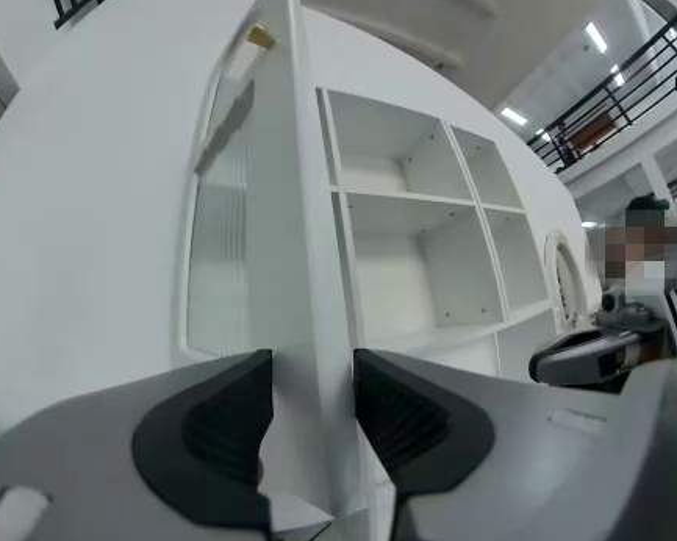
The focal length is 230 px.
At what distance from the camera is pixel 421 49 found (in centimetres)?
324.6

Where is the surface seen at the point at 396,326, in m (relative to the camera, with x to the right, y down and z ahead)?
(0.166, 0.160, 0.674)

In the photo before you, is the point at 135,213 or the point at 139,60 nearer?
the point at 135,213

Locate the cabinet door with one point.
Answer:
(285, 207)

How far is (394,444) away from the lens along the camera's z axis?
2.80 inches

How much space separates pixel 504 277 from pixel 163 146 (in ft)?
3.905

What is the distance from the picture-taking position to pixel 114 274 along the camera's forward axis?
1.374ft

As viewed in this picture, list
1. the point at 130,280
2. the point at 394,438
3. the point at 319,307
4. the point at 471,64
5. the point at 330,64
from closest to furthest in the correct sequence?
1. the point at 394,438
2. the point at 319,307
3. the point at 130,280
4. the point at 330,64
5. the point at 471,64

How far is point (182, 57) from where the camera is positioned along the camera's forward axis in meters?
0.595

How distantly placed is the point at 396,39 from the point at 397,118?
453.1 cm

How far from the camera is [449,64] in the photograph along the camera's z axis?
11.608ft

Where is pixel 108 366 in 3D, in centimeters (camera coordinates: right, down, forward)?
(-50.4, 23.6, 37.5)

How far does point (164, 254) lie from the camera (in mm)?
477

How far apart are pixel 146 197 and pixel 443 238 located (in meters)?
0.851

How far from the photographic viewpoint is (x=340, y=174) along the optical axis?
443mm

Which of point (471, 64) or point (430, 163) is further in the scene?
point (471, 64)

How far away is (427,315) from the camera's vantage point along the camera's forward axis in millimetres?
722
